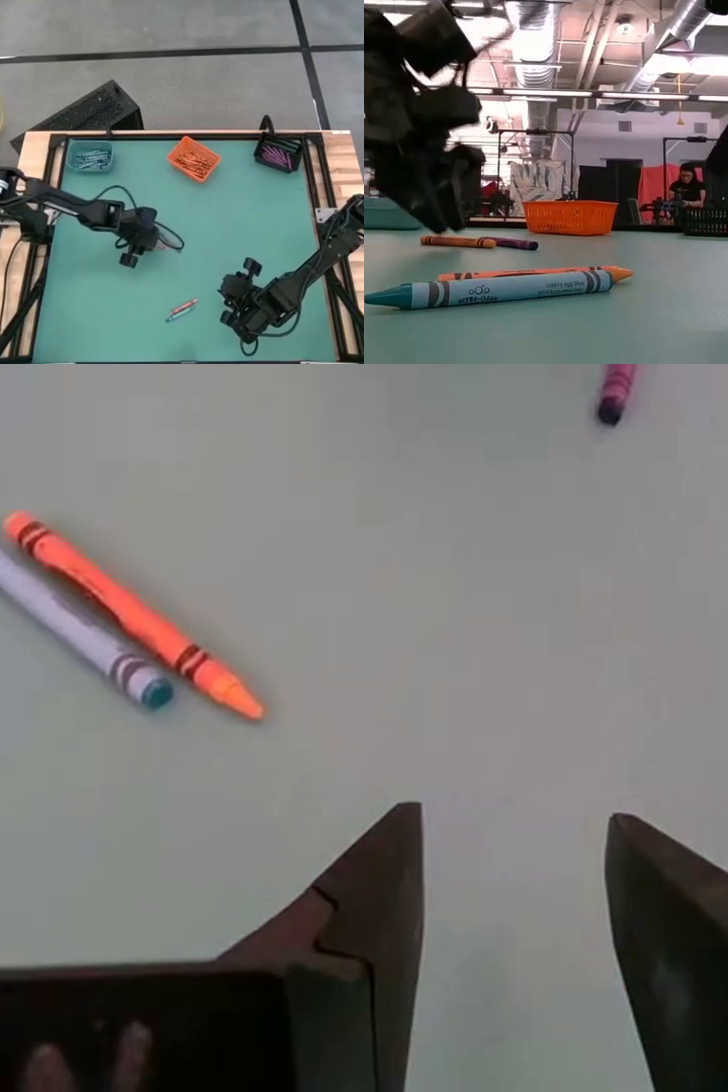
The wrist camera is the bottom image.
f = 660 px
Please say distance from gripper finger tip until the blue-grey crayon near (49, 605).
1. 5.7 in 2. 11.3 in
1. 5.7 in

